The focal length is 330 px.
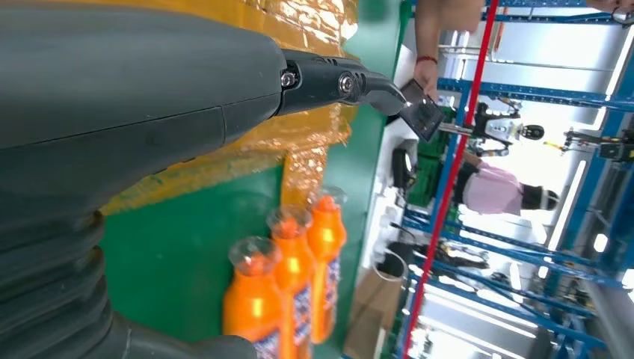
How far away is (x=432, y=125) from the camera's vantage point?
0.946 meters

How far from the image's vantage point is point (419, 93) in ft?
3.031

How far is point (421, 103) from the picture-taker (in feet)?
3.034
